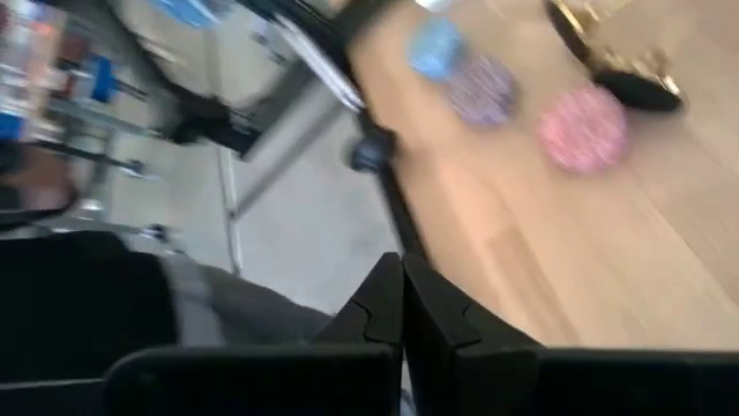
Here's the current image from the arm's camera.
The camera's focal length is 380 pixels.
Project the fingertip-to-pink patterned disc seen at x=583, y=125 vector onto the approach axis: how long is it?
~19 centimetres.

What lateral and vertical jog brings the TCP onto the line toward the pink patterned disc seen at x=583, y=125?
15 centimetres right; 1 centimetre up.

